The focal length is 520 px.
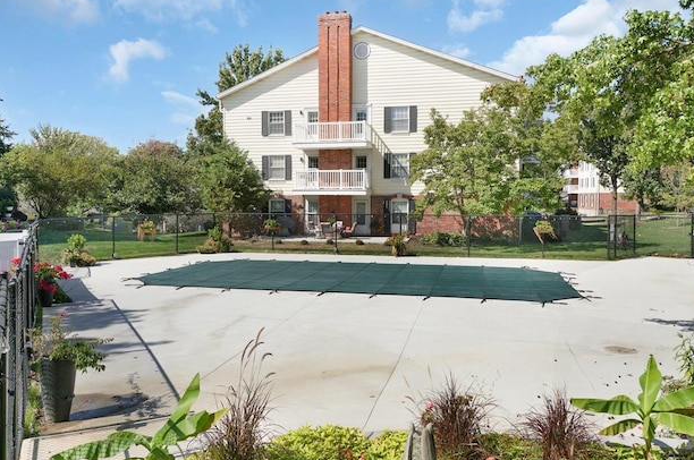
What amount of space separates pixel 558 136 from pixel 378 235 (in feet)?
35.1

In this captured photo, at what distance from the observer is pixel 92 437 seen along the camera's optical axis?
16.4 ft

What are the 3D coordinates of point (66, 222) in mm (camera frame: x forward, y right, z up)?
(21586, -11801, 311)

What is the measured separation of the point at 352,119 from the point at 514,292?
1819 cm

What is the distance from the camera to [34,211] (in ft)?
122

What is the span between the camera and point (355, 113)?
2946 centimetres

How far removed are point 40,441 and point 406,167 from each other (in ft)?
83.6

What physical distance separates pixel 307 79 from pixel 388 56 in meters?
4.86

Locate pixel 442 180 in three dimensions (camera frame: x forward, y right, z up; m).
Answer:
(25.21, 4.67, 2.41)

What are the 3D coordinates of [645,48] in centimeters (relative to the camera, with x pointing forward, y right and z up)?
(820, 472, 288)

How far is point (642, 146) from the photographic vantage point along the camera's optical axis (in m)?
7.98

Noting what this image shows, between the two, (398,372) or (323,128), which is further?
(323,128)

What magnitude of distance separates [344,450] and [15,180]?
36.7 meters

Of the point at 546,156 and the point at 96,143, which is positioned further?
the point at 96,143

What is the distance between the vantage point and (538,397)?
590 centimetres

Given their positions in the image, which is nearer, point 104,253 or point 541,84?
point 541,84

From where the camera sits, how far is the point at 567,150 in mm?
22738

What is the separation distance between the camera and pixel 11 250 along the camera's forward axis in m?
13.8

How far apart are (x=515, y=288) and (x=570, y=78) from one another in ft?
21.9

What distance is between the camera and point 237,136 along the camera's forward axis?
102ft

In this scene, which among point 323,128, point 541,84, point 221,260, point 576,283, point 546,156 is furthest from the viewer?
point 323,128

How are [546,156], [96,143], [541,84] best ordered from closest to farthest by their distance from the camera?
[541,84] → [546,156] → [96,143]

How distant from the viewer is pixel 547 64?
941 cm
